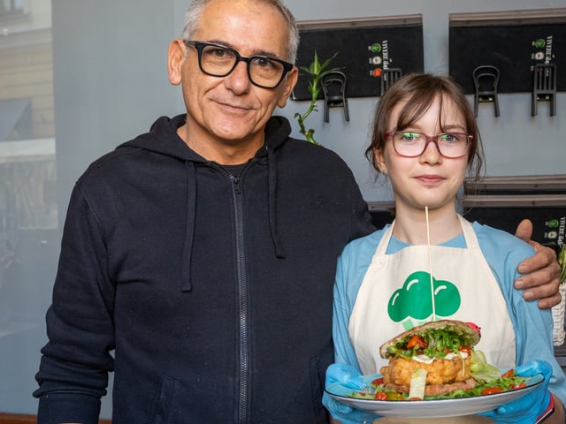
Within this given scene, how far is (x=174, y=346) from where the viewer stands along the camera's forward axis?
1471 mm

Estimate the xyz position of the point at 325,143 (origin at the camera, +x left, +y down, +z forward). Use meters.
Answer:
(-0.15, -0.25, 2.71)

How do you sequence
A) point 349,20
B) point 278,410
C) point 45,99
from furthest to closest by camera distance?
point 45,99 > point 349,20 > point 278,410

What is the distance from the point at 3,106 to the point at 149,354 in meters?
1.95

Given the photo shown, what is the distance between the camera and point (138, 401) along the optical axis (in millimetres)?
1487

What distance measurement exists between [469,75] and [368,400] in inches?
66.9

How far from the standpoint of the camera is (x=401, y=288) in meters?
1.48

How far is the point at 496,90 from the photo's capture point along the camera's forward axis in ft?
8.23

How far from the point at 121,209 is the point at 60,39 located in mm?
1697

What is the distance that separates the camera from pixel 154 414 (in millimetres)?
1466

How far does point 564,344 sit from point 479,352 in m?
1.07

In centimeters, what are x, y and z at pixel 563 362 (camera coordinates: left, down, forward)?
(-80, 43, 207)

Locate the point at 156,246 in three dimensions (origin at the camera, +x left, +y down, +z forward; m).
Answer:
(0.26, 0.07, 1.50)

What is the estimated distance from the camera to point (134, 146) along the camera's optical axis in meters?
1.60

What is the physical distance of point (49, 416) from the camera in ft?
4.98

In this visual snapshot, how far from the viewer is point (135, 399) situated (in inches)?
58.7

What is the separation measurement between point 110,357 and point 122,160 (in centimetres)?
42

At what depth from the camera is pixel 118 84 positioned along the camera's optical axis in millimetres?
2897

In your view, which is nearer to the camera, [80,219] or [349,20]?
[80,219]

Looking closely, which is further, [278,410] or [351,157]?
[351,157]

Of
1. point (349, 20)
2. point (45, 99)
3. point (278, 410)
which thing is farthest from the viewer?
point (45, 99)

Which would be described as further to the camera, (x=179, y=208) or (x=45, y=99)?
(x=45, y=99)

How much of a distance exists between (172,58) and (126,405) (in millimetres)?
737
